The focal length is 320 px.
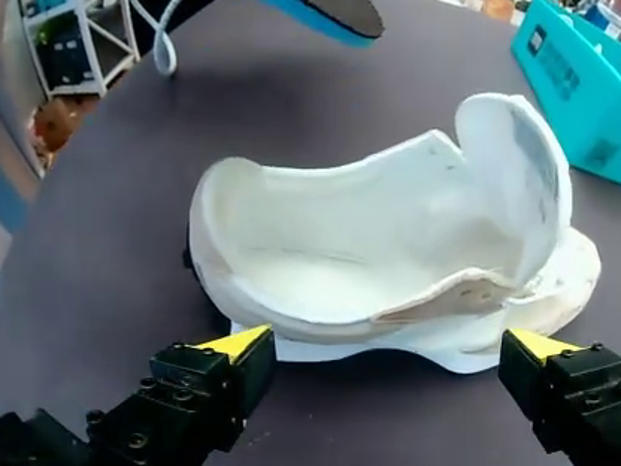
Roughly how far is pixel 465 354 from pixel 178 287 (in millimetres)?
207

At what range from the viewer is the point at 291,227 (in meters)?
0.174

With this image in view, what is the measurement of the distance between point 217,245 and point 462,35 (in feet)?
2.027

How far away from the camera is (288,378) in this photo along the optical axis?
0.628ft

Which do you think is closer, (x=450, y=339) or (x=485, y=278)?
(x=485, y=278)

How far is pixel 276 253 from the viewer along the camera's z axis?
179 millimetres

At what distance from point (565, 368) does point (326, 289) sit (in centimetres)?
13.7

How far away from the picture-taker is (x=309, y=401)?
0.184 meters

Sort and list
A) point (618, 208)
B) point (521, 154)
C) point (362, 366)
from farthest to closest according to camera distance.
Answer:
1. point (618, 208)
2. point (362, 366)
3. point (521, 154)

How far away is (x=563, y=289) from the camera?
0.142m

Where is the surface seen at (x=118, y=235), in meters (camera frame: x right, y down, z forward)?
(-0.174, 0.004, 0.244)

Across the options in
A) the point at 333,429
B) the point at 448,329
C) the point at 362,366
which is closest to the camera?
the point at 448,329

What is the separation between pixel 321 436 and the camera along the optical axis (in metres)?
0.171

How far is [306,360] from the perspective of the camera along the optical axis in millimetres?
191

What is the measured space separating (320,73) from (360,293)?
0.972ft

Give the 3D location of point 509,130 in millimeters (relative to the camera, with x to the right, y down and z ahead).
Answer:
(73, -39, 96)

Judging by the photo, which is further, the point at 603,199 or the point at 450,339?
the point at 603,199

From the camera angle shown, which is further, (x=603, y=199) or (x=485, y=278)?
(x=603, y=199)

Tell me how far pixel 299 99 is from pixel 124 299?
26.8 cm

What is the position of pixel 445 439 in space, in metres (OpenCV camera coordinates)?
(0.080, 0.142, 0.164)

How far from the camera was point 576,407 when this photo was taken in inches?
1.85

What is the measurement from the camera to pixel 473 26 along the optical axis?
1.692 ft

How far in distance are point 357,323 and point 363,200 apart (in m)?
0.072
